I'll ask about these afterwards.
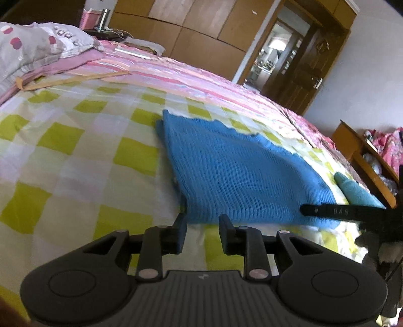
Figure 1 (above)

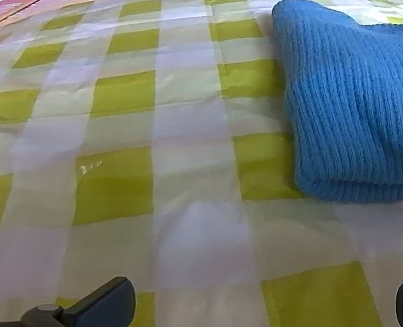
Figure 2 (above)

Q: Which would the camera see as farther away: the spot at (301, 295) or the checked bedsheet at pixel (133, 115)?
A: the checked bedsheet at pixel (133, 115)
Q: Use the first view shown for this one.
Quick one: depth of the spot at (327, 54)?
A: ~181.7 cm
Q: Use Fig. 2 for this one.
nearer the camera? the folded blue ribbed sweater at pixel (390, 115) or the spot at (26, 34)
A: the folded blue ribbed sweater at pixel (390, 115)
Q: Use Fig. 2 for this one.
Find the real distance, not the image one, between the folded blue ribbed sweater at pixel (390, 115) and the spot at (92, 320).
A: ~20.5 cm
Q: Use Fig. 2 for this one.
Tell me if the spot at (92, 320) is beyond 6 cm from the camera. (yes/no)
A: yes
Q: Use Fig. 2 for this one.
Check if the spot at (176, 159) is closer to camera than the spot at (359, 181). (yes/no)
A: no
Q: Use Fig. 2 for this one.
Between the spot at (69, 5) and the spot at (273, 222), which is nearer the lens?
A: the spot at (273, 222)
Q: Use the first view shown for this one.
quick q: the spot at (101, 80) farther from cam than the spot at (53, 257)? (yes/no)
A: yes
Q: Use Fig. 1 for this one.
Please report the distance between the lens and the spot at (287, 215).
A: ~23.8 cm
